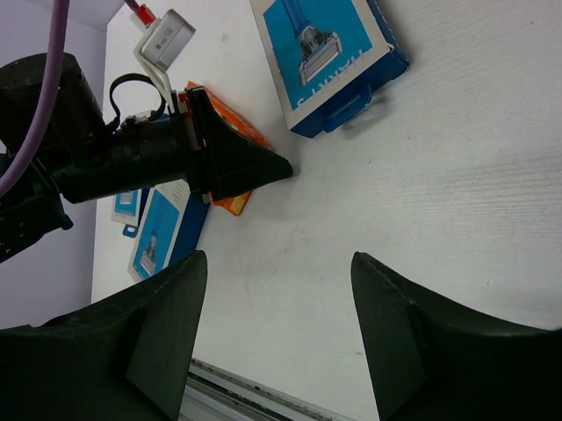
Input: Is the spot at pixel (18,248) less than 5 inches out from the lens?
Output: no
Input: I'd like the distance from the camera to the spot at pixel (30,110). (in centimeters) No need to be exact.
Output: 23 centimeters.
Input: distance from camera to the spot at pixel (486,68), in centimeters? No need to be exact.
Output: Roughly 24 centimeters from the viewpoint.
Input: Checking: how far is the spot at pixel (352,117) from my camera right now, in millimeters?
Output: 316 millimeters or so.
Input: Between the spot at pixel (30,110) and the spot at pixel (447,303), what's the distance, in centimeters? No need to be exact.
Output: About 28 centimeters apart.
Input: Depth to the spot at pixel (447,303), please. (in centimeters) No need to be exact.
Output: It's 9 centimeters away.
